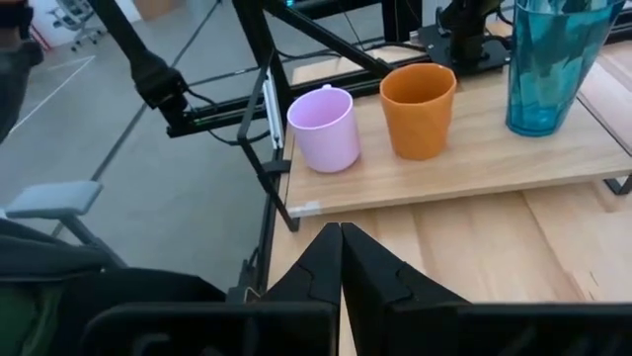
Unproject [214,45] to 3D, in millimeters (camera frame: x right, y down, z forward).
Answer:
(-1005, -1377, 3268)

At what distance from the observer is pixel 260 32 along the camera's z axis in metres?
0.554

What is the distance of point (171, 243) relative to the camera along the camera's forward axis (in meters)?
1.643

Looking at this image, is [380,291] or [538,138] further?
[538,138]

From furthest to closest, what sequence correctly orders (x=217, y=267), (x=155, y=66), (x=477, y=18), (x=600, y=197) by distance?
1. (x=217, y=267)
2. (x=155, y=66)
3. (x=477, y=18)
4. (x=600, y=197)

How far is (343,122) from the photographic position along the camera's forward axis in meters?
0.395

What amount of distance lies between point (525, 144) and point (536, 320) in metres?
0.442

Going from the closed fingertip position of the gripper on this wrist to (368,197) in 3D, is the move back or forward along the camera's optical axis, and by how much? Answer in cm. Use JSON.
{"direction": "forward", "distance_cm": 30.0}

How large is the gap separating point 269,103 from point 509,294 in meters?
0.477

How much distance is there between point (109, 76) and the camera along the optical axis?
3576 mm

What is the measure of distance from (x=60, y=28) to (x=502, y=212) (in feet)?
18.170

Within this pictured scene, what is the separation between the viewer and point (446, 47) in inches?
25.02

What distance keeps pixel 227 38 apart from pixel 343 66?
3.014 meters

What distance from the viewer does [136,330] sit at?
0.117 feet

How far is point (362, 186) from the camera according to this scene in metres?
0.425

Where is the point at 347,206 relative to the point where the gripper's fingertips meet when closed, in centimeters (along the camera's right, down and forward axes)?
(3.3, 1.4, 30.2)

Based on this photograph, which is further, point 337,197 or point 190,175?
point 190,175

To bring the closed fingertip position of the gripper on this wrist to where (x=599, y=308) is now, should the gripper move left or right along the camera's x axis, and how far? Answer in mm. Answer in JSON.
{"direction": "right", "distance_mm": 22}

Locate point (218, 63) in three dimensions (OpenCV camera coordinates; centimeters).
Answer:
(-86.1, -106.7, 292.1)

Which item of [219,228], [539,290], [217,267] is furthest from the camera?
[219,228]

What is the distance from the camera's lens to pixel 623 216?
1.162ft

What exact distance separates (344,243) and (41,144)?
3720mm

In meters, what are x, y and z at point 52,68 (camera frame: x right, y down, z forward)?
(-3.470, -1.495, 4.238)

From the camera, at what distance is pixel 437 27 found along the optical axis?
70.3 centimetres

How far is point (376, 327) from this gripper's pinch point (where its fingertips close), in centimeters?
4.3

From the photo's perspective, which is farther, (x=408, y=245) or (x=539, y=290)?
(x=408, y=245)

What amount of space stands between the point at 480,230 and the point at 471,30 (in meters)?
0.370
